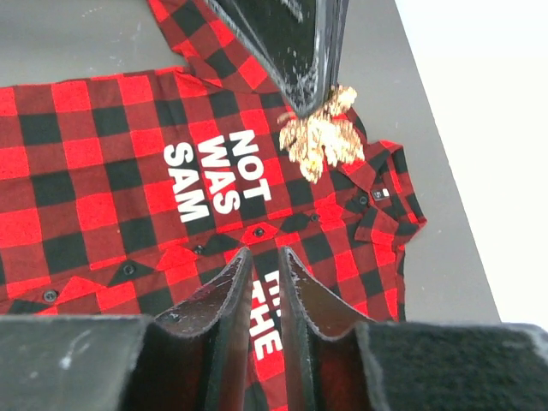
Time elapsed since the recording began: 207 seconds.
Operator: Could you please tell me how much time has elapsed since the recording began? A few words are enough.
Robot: 207 seconds
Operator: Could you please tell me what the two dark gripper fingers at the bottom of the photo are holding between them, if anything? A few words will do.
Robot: Nothing, the gripper is empty.
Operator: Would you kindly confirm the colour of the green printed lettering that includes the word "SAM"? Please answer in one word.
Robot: White
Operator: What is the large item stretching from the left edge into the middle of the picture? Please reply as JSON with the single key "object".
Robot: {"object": "plaid shirt"}
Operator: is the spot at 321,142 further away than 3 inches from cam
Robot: yes
